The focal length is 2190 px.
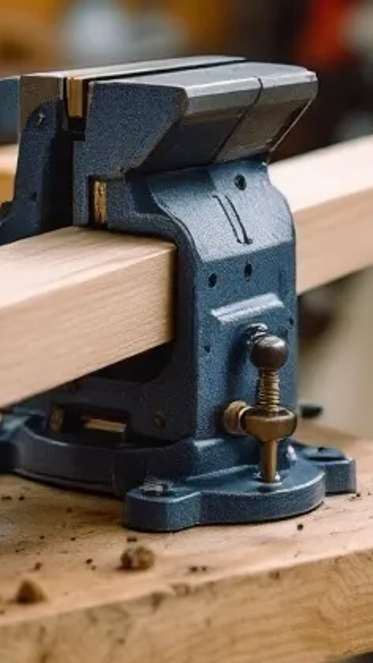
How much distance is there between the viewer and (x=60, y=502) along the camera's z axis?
1272 millimetres

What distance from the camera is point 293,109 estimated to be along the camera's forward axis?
1.29 metres

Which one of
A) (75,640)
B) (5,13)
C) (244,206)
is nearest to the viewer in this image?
(75,640)

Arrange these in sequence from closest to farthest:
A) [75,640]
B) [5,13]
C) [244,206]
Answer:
1. [75,640]
2. [244,206]
3. [5,13]

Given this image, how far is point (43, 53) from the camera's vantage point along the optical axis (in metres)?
4.28

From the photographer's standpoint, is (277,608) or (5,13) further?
(5,13)

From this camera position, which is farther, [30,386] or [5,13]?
[5,13]

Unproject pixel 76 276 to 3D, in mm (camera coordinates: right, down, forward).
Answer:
(-57, -29, 1145)

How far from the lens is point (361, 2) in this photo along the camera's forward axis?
13.6 ft

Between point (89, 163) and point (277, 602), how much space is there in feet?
0.91

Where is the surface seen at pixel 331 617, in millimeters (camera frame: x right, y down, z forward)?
(76, 151, 1163)

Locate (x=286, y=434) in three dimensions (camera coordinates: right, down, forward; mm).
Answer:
(56, 57, 1227)

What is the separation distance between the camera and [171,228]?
1220 mm

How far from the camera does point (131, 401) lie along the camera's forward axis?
1.25m

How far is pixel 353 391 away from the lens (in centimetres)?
378

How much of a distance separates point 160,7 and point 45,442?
390cm

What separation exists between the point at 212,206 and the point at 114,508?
0.18 m

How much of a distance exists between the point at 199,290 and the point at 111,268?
0.07 metres

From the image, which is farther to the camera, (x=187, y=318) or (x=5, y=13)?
(x=5, y=13)

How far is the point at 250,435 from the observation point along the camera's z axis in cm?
125

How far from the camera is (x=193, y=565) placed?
115 centimetres

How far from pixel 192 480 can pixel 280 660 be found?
0.41 feet

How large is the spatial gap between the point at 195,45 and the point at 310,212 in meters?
3.71
